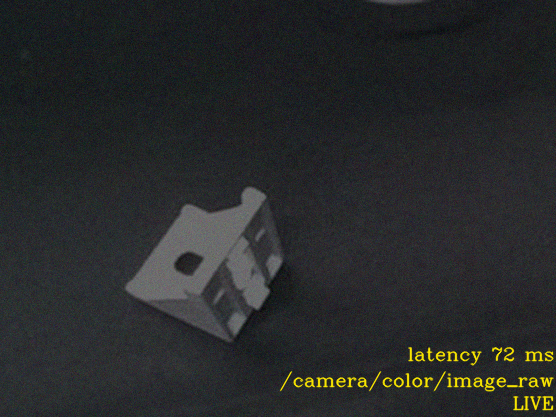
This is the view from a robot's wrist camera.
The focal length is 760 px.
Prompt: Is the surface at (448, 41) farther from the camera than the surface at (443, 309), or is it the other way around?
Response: Probably the surface at (448, 41).

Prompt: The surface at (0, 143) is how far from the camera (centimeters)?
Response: The surface at (0, 143) sits about 30.3 centimetres away.

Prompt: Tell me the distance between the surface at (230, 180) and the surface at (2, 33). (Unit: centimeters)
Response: They're about 12.5 centimetres apart.

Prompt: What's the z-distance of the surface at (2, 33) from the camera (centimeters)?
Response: It's about 33.3 centimetres away.

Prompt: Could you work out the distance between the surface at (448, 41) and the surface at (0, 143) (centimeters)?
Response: About 17.7 centimetres apart.

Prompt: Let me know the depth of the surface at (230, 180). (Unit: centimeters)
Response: That's 28.1 centimetres.

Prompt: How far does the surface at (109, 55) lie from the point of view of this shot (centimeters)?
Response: Approximately 31.9 centimetres.

